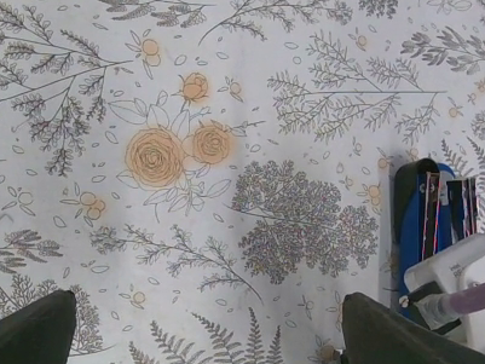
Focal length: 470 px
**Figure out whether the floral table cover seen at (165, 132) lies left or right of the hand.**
Left, no doubt.

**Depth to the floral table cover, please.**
It's roughly 12.3 inches from the lens.

